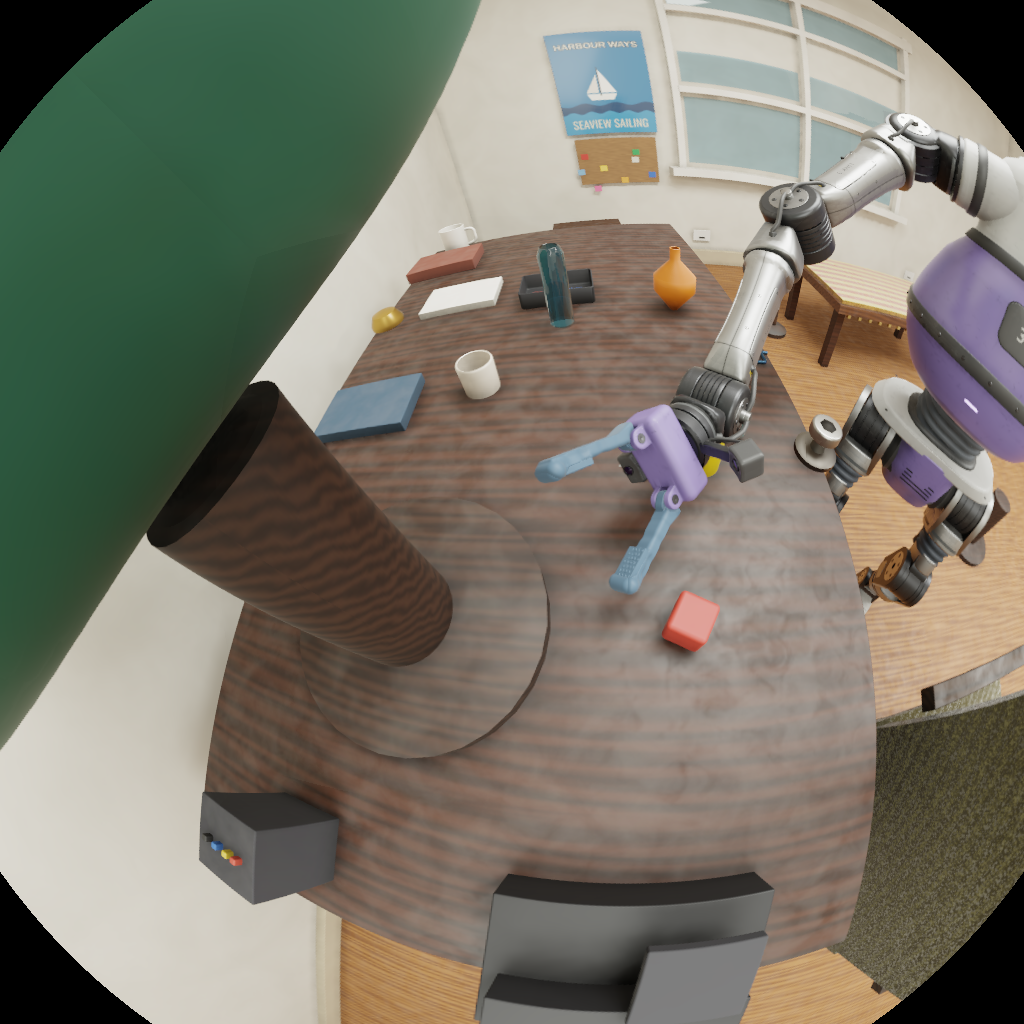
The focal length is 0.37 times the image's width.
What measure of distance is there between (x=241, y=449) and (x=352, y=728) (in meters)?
0.32

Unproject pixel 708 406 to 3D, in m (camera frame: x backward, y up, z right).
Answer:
(-0.313, 0.099, 0.185)

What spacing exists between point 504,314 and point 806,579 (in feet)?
2.41

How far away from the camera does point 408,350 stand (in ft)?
2.44

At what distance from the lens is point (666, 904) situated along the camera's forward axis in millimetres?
163

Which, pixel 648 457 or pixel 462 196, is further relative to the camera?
pixel 462 196

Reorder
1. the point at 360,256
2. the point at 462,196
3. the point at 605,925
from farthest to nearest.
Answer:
the point at 462,196 > the point at 360,256 > the point at 605,925

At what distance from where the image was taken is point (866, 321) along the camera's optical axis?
1.61m

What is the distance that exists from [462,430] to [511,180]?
2.67m

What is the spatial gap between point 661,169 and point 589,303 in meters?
2.38

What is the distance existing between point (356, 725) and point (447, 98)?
3207mm

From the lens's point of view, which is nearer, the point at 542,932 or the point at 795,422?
the point at 542,932

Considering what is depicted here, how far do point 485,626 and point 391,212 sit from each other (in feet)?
5.92

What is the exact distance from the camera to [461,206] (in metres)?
2.07

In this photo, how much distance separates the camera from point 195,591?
0.60 m

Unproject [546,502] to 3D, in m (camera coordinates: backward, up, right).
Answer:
(-0.457, 0.012, 0.042)

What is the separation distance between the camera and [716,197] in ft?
5.86

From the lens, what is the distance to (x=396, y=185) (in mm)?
1264

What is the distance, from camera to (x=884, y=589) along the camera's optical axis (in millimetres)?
664

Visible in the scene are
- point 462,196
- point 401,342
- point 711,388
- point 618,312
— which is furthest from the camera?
point 462,196

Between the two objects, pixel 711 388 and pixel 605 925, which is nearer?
pixel 605 925

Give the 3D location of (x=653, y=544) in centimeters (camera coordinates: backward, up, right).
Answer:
(-30.7, -2.8, 12.1)

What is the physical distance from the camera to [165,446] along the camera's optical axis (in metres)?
0.06
